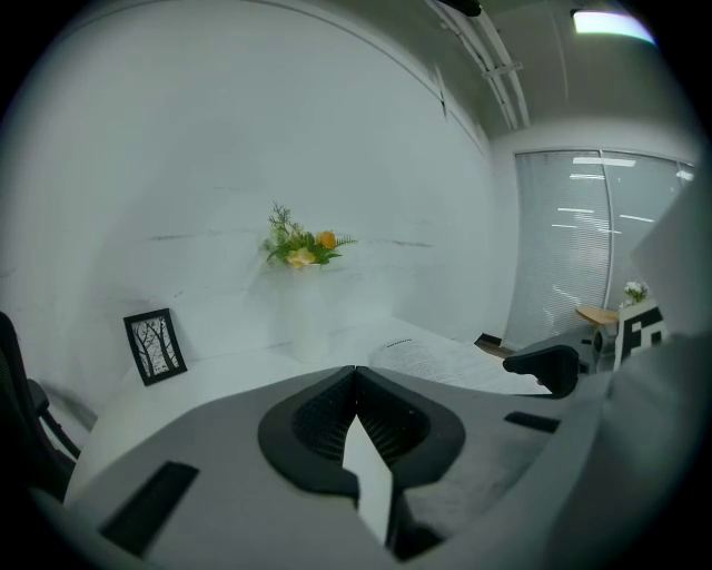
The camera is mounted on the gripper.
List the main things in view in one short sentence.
There is a white table with a vase of flowers, a framed picture and an open book, plus a black chair, a black gripper and a window with blinds.
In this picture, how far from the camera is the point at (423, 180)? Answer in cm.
Around 71.5 centimetres
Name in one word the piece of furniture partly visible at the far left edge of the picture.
Chair
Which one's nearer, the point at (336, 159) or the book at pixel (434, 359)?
The book at pixel (434, 359)
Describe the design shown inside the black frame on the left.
It shows dark, bare branching trees against a pale background.
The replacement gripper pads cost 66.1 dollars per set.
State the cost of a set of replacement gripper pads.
66.1 dollars per set
